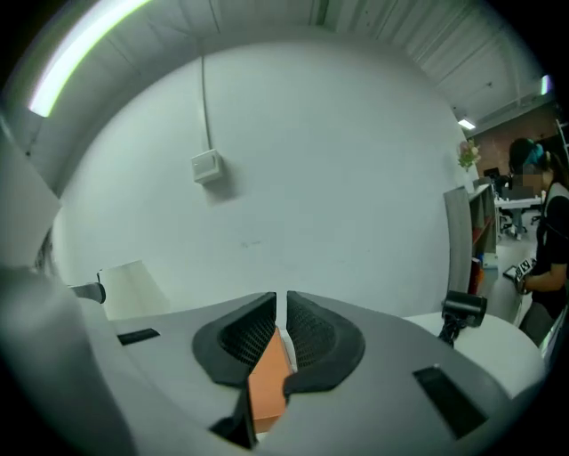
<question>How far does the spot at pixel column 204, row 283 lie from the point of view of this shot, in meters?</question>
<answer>0.40 m</answer>
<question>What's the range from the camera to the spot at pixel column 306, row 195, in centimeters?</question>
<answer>40 cm</answer>
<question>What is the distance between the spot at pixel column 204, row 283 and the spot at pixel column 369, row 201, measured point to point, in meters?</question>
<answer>0.62 m</answer>
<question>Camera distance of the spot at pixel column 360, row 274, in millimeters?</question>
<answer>410 mm</answer>
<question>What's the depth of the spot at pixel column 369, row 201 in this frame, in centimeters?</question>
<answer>41 cm</answer>
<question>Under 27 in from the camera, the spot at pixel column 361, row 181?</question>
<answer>Yes</answer>
